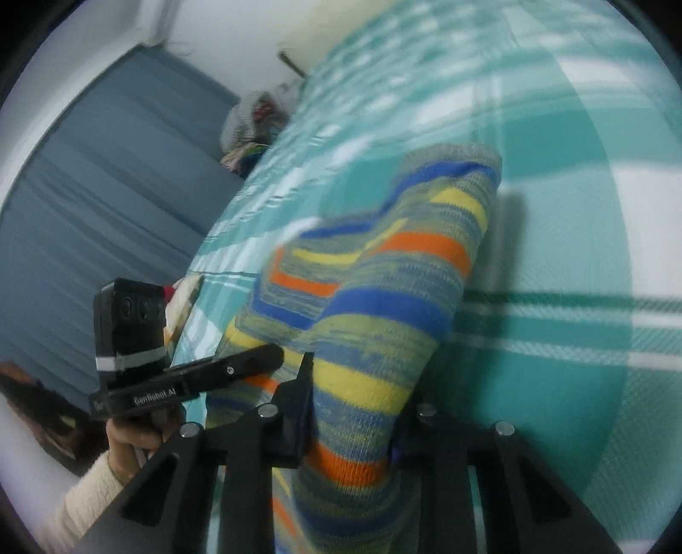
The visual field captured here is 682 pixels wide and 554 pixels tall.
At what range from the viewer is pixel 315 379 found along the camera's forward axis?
0.090m

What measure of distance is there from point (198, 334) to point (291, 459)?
441mm

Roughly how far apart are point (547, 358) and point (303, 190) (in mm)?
349

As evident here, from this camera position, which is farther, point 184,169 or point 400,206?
point 184,169

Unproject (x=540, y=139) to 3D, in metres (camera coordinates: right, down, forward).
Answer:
(0.110, -0.087, 0.097)

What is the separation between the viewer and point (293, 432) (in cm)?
7.2

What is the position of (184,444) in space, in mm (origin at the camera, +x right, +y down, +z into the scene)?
(-48, 45, 58)

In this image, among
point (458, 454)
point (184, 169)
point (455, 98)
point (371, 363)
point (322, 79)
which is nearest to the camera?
point (458, 454)

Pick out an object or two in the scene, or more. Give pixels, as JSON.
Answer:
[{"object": "bed sheet", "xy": [576, 256]}, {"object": "blue-grey curtain", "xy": [107, 192]}]

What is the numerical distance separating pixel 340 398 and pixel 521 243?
0.315 feet

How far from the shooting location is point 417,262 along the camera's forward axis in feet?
0.284

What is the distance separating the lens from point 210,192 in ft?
5.450

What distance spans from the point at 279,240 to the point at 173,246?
171.6cm

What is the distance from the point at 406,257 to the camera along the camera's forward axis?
0.090 metres

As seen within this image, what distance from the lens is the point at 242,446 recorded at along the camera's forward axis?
6.1 cm

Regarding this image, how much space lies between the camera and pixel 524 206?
97 mm

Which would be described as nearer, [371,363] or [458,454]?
[458,454]

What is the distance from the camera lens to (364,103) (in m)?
0.426
